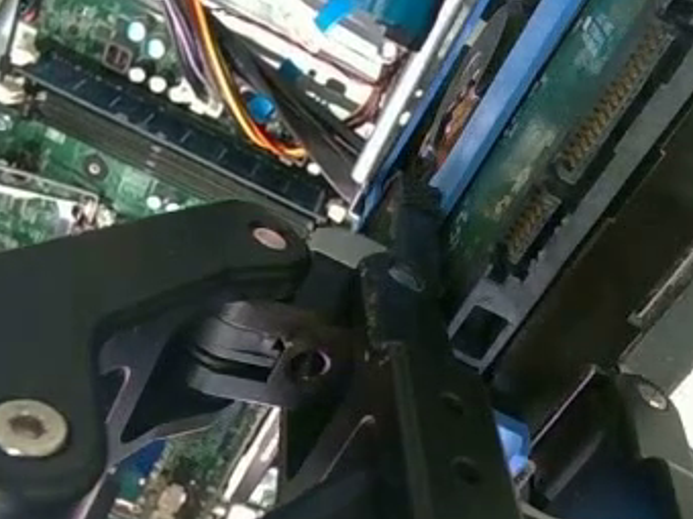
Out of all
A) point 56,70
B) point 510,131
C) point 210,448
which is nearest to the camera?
point 510,131

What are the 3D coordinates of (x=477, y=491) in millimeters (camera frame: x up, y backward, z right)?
(-24, -80, 13)

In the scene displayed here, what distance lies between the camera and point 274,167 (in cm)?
35.7

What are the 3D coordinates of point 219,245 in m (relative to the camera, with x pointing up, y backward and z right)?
(0.002, -0.109, -0.017)

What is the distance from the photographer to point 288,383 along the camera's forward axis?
0.363 ft

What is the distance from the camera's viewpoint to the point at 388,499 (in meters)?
0.08

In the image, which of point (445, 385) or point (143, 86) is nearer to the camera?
point (445, 385)

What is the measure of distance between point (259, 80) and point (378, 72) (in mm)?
43

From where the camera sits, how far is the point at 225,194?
14.53 inches

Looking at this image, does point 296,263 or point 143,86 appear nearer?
point 296,263

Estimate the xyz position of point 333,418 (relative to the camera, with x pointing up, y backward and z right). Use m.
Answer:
(-0.021, -0.108, -0.002)

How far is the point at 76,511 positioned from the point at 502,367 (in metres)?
0.08

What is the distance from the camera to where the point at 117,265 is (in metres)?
0.10

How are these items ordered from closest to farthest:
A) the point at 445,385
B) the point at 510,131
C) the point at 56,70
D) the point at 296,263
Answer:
the point at 445,385 < the point at 296,263 < the point at 510,131 < the point at 56,70

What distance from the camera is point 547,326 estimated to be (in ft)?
0.42

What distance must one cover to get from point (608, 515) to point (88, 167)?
12.86 inches

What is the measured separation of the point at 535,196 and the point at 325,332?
0.126 feet

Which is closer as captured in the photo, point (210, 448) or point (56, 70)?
point (56, 70)

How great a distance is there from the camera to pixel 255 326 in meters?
0.12

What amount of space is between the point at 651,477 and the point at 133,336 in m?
0.07

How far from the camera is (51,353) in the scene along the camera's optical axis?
0.262 ft

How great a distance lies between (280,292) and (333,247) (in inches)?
0.67

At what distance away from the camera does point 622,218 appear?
120mm
